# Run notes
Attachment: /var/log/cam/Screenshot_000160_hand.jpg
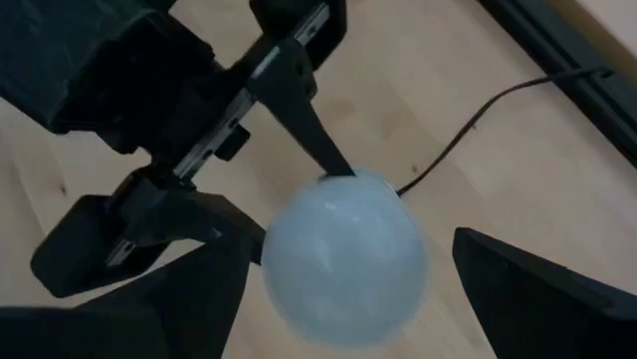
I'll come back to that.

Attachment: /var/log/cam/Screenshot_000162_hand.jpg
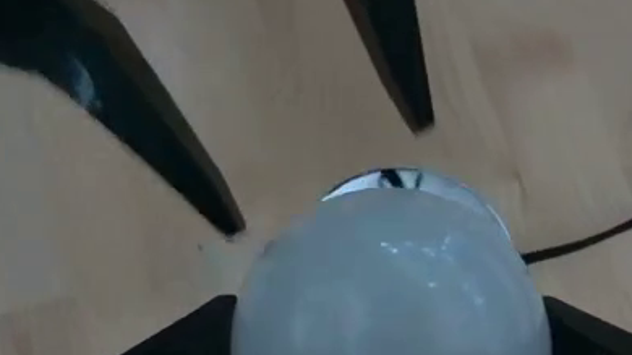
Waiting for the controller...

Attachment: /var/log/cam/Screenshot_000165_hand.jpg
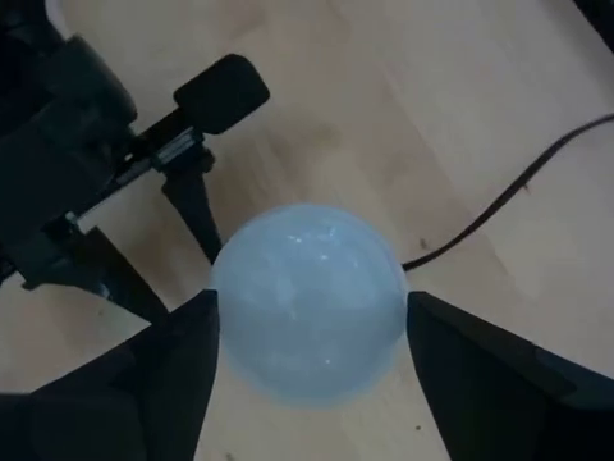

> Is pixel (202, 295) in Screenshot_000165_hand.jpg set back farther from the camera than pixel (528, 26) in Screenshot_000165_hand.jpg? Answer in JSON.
{"result": false}
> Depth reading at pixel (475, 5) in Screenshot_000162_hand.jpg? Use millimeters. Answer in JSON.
{"result_mm": 251}
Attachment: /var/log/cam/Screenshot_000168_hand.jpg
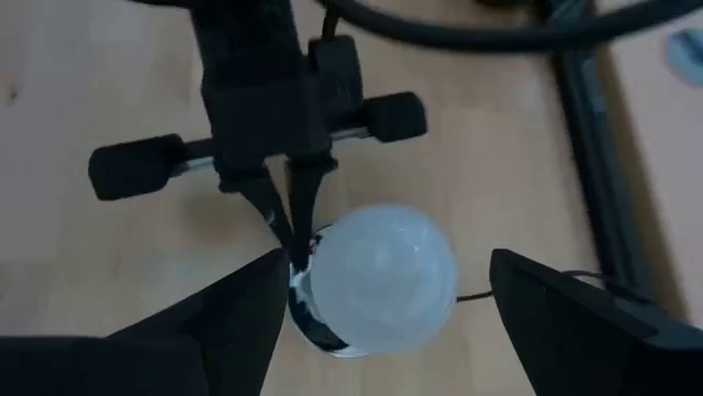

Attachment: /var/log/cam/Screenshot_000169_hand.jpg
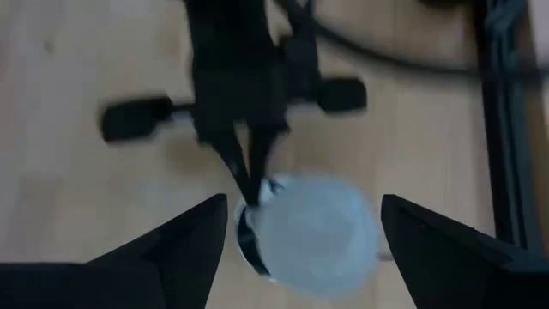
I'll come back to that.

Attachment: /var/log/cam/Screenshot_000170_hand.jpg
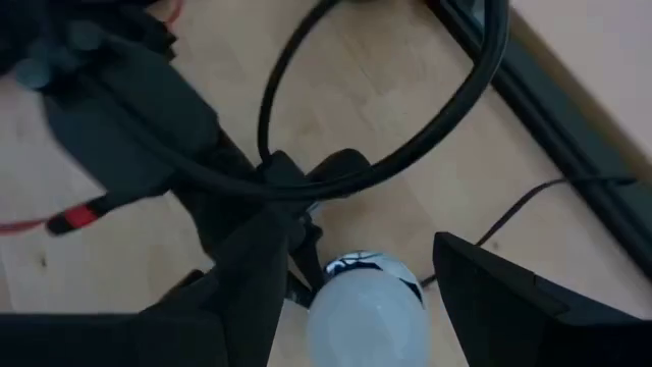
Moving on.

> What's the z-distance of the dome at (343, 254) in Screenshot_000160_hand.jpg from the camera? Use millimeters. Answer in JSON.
{"result_mm": 116}
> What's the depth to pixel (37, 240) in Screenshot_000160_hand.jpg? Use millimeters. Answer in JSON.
{"result_mm": 337}
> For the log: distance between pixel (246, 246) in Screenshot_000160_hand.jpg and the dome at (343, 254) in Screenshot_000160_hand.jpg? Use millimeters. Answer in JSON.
{"result_mm": 35}
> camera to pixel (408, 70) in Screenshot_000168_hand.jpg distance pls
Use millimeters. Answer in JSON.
{"result_mm": 330}
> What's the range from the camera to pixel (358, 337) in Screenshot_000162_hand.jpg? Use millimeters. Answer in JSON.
{"result_mm": 84}
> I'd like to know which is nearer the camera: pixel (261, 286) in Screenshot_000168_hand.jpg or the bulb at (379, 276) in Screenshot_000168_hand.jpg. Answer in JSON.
{"result": "pixel (261, 286) in Screenshot_000168_hand.jpg"}
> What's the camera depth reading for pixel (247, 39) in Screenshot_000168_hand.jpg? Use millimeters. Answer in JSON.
{"result_mm": 157}
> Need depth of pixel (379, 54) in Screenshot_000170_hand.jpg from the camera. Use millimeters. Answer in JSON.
{"result_mm": 351}
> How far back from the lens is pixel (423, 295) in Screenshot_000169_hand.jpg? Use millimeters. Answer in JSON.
{"result_mm": 81}
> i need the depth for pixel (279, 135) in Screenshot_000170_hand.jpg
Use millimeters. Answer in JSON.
{"result_mm": 337}
